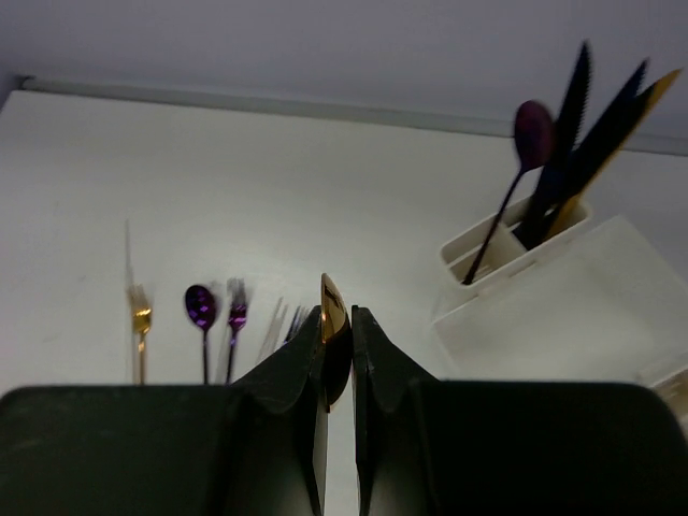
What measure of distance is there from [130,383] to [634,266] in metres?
0.55

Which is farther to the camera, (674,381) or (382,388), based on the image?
(674,381)

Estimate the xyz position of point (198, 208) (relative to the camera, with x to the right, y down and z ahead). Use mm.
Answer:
(-191, -65, 569)

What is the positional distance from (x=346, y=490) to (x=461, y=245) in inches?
10.70

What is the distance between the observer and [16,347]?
545 millimetres

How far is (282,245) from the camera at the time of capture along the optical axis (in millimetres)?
529

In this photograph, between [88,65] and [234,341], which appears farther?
[88,65]

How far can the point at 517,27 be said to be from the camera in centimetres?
41.8

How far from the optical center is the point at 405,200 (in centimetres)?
52.1

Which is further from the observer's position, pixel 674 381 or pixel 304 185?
pixel 304 185

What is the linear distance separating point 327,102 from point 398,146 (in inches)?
5.07

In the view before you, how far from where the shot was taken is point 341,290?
0.50 meters

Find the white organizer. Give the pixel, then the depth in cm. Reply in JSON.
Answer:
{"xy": [559, 312], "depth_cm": 44.4}

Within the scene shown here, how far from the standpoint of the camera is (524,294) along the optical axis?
455 millimetres

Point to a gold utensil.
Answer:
[331, 302]

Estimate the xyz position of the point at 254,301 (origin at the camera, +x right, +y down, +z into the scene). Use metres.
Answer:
(-0.104, 0.055, 0.511)

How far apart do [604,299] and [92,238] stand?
64.0cm

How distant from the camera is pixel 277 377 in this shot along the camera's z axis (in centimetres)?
8.3

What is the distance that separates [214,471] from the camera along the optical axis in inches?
1.44

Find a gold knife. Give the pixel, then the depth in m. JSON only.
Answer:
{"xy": [663, 85], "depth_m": 0.272}
